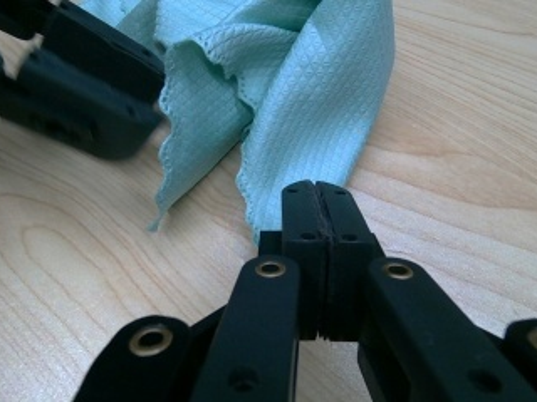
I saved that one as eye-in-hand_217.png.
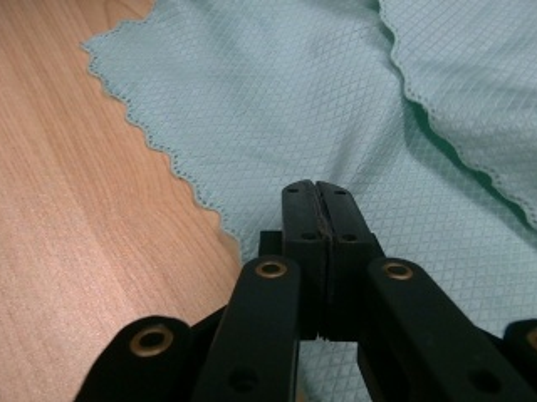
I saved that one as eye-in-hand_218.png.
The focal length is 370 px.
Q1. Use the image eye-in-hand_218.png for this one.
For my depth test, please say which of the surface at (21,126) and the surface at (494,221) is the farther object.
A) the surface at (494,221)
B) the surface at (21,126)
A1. B

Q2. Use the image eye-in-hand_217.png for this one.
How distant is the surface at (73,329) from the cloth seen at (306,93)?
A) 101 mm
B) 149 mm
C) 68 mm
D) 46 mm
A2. A

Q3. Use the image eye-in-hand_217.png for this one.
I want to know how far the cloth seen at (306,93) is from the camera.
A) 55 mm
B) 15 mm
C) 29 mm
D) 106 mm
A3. D

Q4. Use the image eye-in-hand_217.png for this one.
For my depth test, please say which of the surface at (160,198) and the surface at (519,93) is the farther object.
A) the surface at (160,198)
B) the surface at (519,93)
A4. B

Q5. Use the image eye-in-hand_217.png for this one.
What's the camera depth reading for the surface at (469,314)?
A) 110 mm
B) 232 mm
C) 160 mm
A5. A

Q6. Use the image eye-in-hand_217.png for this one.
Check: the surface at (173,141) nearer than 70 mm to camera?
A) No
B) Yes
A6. A

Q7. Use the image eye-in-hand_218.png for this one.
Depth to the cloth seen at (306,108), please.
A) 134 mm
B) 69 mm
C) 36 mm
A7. A

